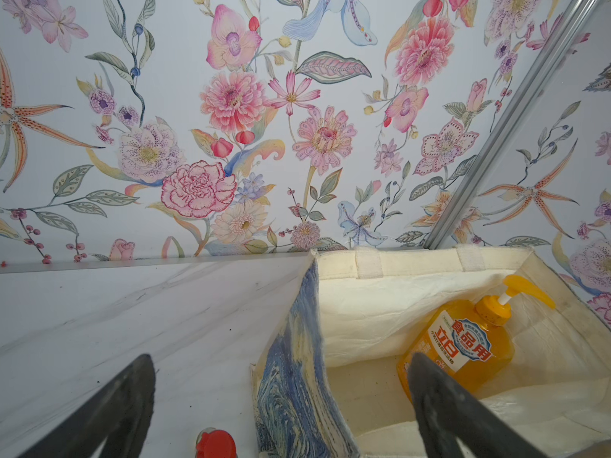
Operator: Which way is the big orange dish soap bottle from the fingertips, left or right, and how far?
Robot: Right: 25 centimetres
Operator: How much more must the gripper move forward for its fingers to be level with the big orange dish soap bottle?
Robot: 18 centimetres
